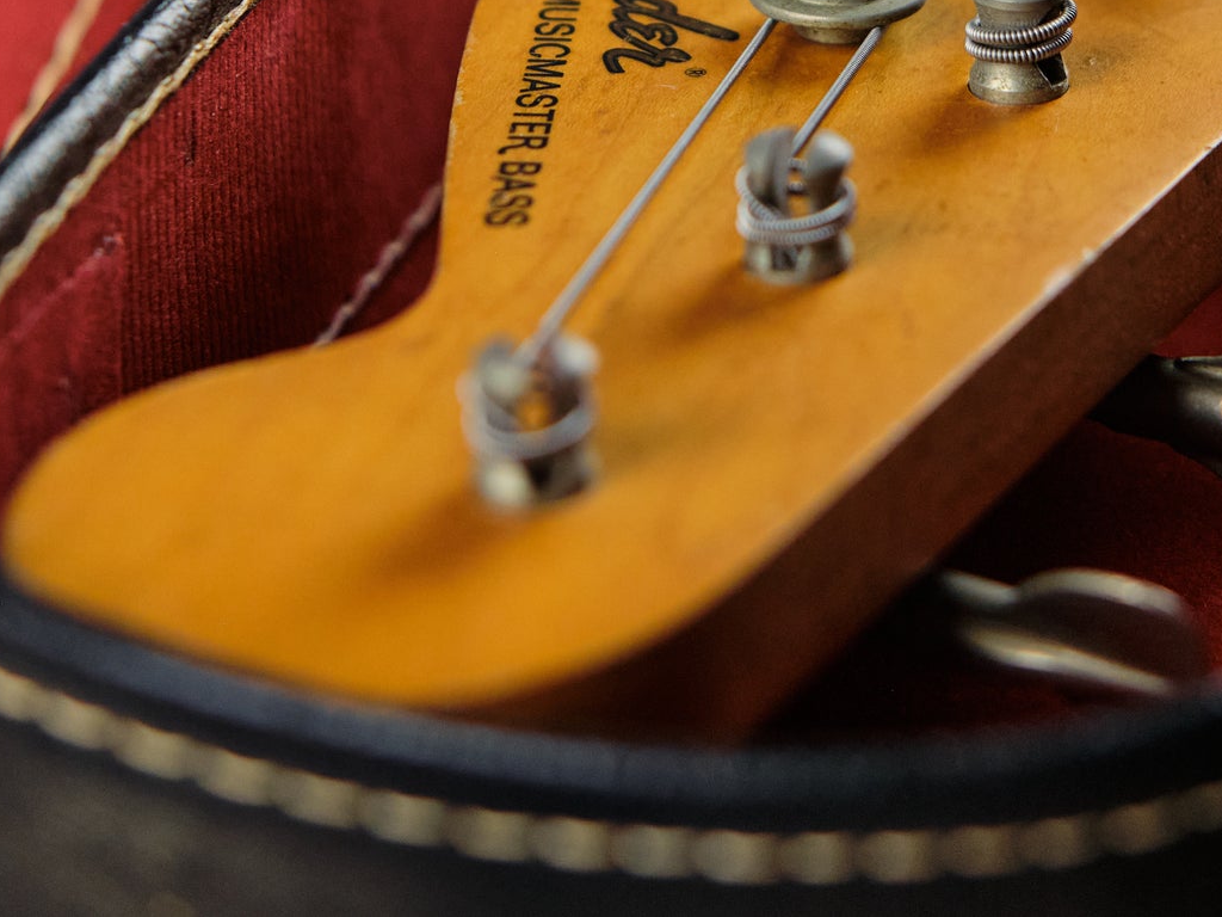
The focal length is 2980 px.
The tuning key at column 1079, row 629 lies at roughly 10.9 inches from the camera.
